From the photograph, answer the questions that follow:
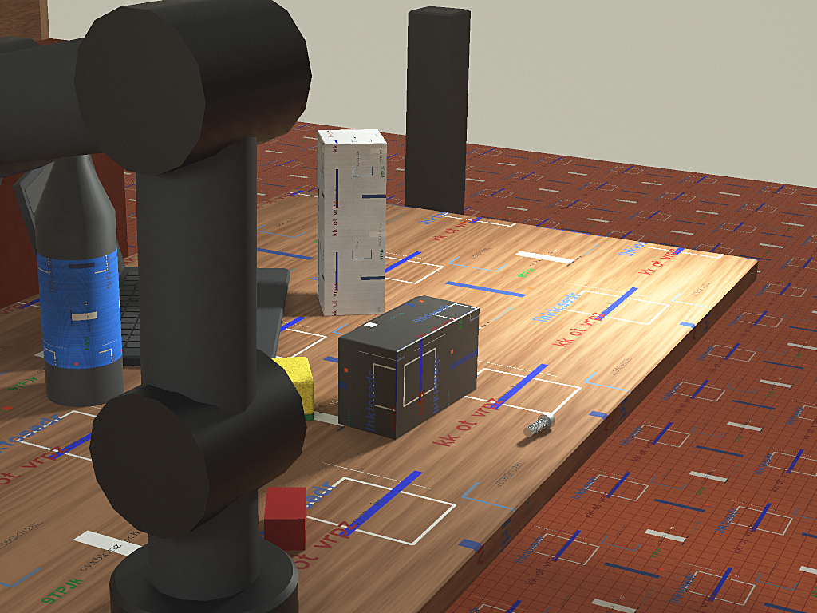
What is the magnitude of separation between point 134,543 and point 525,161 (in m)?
4.90

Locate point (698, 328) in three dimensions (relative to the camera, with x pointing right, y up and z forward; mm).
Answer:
(340, -26, 1684)

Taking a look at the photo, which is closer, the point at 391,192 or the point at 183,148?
the point at 183,148

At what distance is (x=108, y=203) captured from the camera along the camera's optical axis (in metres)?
1.37

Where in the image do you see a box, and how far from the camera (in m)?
(351, 221), 1.636 m

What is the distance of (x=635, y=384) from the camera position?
1.49 metres

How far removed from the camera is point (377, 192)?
5.347 ft

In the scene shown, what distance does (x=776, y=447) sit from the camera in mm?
3292

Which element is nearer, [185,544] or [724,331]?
[185,544]

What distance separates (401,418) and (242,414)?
39.4 cm

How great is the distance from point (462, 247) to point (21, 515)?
884 millimetres

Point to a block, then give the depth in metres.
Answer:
(286,517), 1.135 metres

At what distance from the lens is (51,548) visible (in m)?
1.14

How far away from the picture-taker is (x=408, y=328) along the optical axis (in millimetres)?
1374

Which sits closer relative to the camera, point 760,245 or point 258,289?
point 258,289

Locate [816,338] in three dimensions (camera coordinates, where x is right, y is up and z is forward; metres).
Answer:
(1.131, -0.090, 3.982)

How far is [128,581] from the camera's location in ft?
3.35

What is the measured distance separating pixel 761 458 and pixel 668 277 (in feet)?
4.99

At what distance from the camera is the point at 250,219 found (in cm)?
93.5
